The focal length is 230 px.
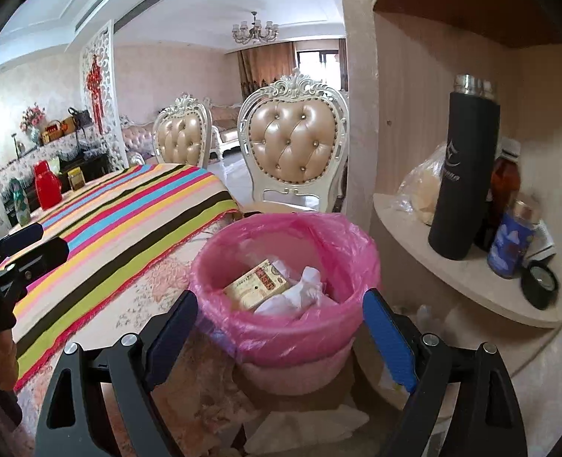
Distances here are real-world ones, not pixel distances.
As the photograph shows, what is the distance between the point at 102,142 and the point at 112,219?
2.698 metres

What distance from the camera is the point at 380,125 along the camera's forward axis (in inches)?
13.46

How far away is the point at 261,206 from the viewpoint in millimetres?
1025

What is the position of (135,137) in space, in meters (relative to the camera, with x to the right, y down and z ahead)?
(-2.171, -1.380, 2.749)

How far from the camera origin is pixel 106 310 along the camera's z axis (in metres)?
0.221

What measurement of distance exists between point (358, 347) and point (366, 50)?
64.2 centimetres

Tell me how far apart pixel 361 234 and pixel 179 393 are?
0.342m

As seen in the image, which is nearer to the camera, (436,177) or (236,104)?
(436,177)

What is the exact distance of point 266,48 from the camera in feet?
13.800

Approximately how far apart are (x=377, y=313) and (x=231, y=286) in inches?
9.11

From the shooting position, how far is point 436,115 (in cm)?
28.3

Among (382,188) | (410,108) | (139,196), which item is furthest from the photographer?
(139,196)

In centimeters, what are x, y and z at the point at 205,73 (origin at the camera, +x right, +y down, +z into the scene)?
(-162.7, -336.8, 395.8)

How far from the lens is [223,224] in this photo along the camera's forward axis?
0.403 metres

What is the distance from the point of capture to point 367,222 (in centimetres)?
45.0

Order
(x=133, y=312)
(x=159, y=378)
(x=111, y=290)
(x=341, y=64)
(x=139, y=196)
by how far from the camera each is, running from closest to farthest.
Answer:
(x=159, y=378)
(x=133, y=312)
(x=111, y=290)
(x=139, y=196)
(x=341, y=64)

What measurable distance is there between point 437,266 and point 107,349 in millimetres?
299

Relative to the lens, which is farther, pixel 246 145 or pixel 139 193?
pixel 246 145

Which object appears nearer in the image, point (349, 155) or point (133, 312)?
point (133, 312)

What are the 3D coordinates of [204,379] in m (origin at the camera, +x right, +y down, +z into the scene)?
(-0.122, 0.241, 0.295)

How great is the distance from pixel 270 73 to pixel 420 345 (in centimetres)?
583.9

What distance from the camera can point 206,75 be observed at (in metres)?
4.003

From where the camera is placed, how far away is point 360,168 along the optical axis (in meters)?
0.410
